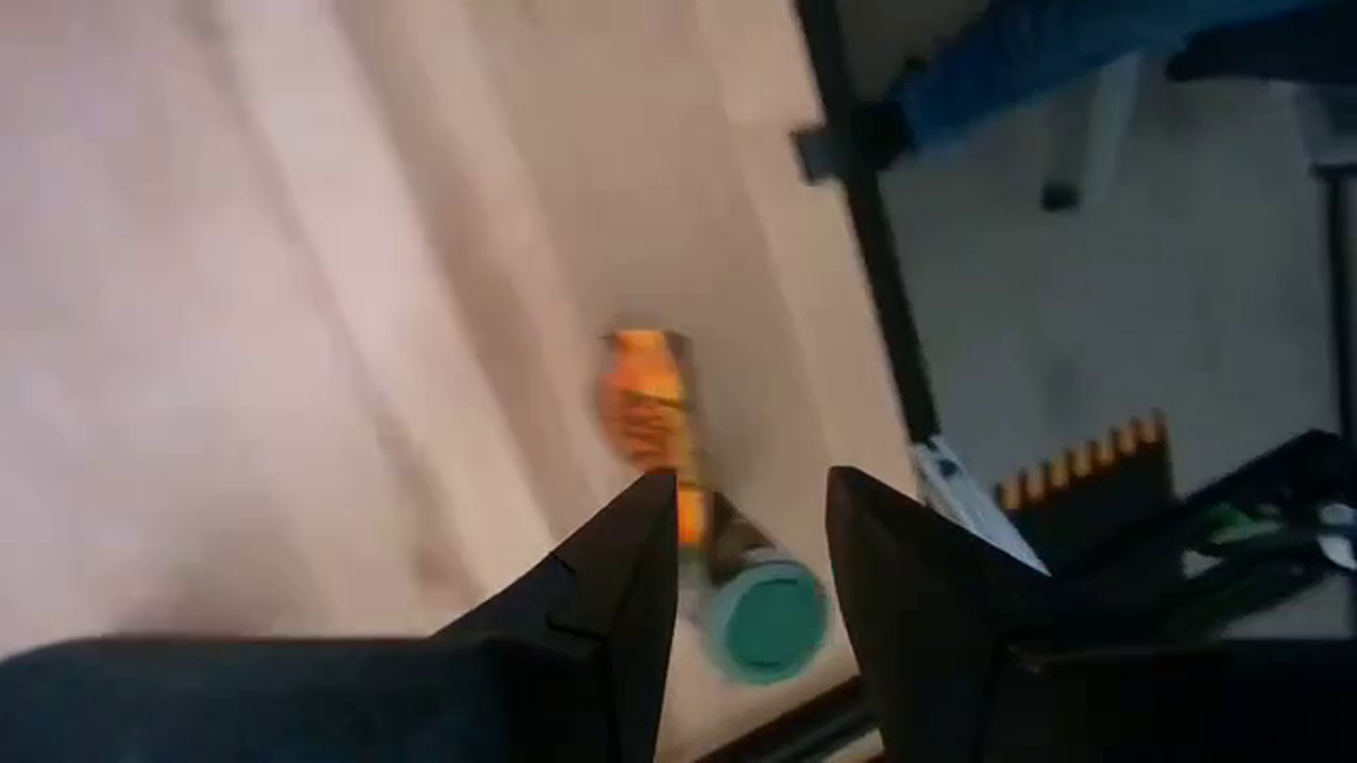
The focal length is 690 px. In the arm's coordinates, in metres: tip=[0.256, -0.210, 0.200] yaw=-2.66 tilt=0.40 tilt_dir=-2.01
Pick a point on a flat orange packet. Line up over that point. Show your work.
Flat orange packet: at (647, 403)
Spot straight below the gripper: (563, 386)
Offset right in the image ≈ 0.021 m
Offset up in the image ≈ -0.001 m
Image right, in the arm's axes = (cos(yaw), sin(yaw)) = (cos(-2.66), sin(-2.66)) = (-0.886, -0.463)
Image up, in the arm's axes = (-sin(yaw), cos(yaw)) = (0.463, -0.886)
Move = offset right × image right + offset up × image up = 0.021 × (-0.886, -0.463) + (-0.001) × (0.463, -0.886) = (-0.019, -0.009) m
Goal = tip + move = (0.256, -0.210) + (-0.019, -0.009) = (0.237, -0.219) m
Distance to move = √((-0.019)² + (-0.009)²) = 0.021 m
Lined up before moving (within 0.02 m)? 0.021 ≥ 0.02, so no
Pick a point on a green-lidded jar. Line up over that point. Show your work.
Green-lidded jar: at (764, 617)
Spot straight below the gripper: (563, 386)
Offset right in the image ≈ 0.048 m
Offset up in the image ≈ -0.067 m
Image right, in the arm's axes = (cos(yaw), sin(yaw)) = (cos(-2.66), sin(-2.66)) = (-0.886, -0.463)
Image up, in the arm's axes = (-sin(yaw), cos(yaw)) = (0.463, -0.886)
Move = offset right × image right + offset up × image up = 0.048 × (-0.886, -0.463) + (-0.067) × (0.463, -0.886) = (-0.074, 0.037) m
Goal = tip + move = (0.256, -0.210) + (-0.074, 0.037) = (0.182, -0.173) m
Distance to move = √((-0.074)² + 0.037²) = 0.083 m
Lined up before moving (within 0.02 m)? 0.083 ≥ 0.02, so no
